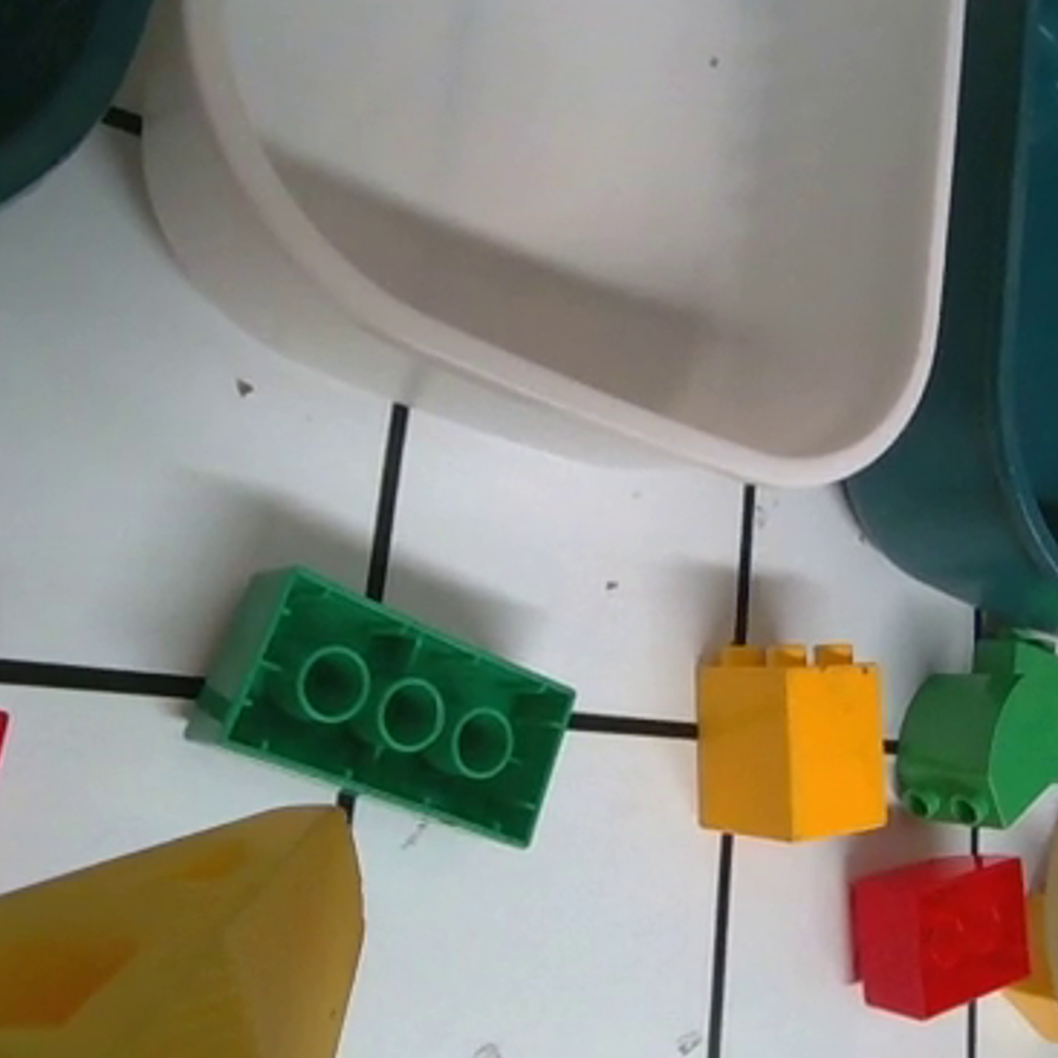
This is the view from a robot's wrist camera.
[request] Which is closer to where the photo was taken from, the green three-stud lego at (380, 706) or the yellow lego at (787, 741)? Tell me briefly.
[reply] The green three-stud lego, it seems.
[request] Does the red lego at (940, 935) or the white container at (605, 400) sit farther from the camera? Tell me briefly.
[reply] The red lego sits farther back.
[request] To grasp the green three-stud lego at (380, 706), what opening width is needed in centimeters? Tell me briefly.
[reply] 3.2 centimetres wide.
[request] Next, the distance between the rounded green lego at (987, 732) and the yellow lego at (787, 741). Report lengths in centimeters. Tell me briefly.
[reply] About 7.8 centimetres, straight-line.
